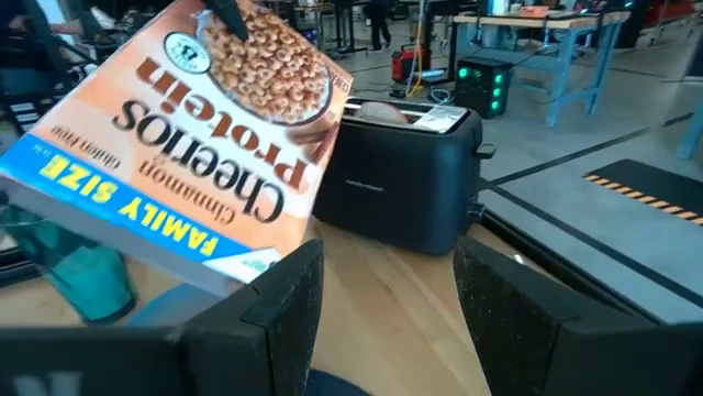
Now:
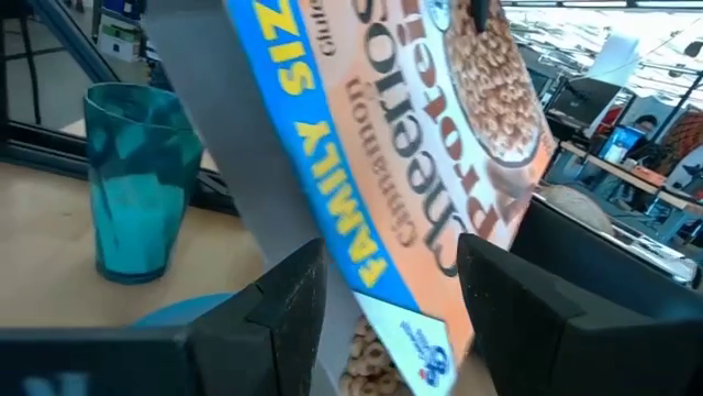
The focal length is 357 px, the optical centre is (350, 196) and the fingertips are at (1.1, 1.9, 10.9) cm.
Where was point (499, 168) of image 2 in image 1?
[299, 129]
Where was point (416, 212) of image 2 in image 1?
[230, 200]
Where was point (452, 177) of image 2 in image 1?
[254, 162]
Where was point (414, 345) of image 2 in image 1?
[254, 268]
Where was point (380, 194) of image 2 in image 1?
[197, 206]
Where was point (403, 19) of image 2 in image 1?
[164, 96]
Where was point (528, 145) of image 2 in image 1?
[322, 97]
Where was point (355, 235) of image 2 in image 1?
[188, 236]
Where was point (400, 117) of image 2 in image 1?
[193, 155]
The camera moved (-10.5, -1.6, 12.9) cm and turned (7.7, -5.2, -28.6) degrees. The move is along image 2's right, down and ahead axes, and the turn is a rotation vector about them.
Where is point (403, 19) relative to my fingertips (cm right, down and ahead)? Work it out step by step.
In image 1: (164, 96)
Lens distortion: small
With the camera's turn undone = (164, 96) rotated by (-7.7, 5.2, 28.6) degrees = (262, 84)
Shift in x = 262 - 403 = -141 px
Pixels from centre = 262 - 350 = -88 px
Depth = (focal length · move right - pixels from centre · move ahead) / shift = (357 · (-10.5) - (-88) · 12.9) / (-141) = (-3748.5 - (-1135.2)) / (-141) = -2613.3 / (-141) = 18.5 cm
Right of the camera = (x - centre x) · depth / focal length = (403 - 350) · 18.5 / 357 = 2.7 cm
Down from the camera = (y - centre y) · depth / focal length = (19 - 196) · 18.5 / 357 = -9.2 cm
From the fingertips = (right, down, depth) - fingertips = (2.7, -9.2, 18.5) - (1.1, 1.9, 10.9) = (1.6, -11.1, 7.6) cm
Between the fingers? no
